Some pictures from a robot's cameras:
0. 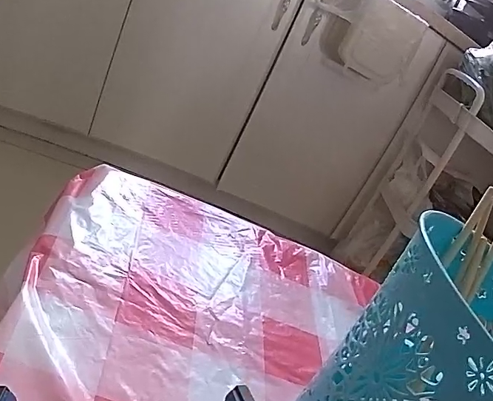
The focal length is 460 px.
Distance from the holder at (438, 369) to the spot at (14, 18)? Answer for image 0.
47 in.
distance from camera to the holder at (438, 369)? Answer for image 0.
7 in.
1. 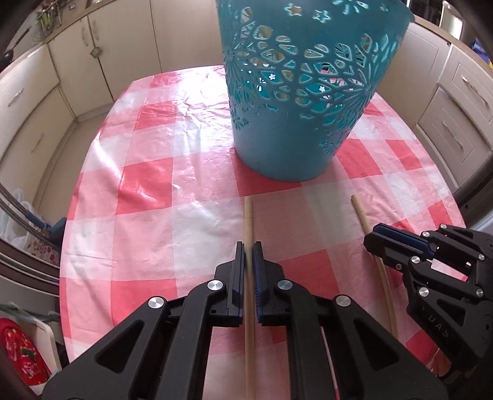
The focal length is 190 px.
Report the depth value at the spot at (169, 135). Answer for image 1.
7 in.
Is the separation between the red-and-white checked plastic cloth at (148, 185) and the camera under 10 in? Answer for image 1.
Yes.
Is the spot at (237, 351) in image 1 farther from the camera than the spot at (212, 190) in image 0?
No.
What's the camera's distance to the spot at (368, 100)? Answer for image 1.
4 in.
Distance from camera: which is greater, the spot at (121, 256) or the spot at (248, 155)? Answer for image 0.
The spot at (248, 155).
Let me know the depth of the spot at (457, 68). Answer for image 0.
42 in.
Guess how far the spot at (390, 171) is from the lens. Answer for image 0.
45 in.
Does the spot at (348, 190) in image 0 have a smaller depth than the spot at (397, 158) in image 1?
No.
